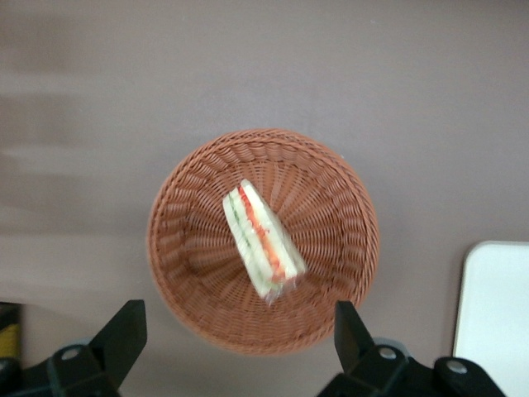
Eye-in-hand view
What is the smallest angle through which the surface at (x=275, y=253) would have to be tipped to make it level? 40 deg.
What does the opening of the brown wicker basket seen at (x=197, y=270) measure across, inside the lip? 10.8 inches.
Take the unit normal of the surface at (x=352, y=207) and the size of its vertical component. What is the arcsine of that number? 25 deg.
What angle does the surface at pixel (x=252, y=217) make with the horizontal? 48 deg.
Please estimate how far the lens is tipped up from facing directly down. 6 deg.
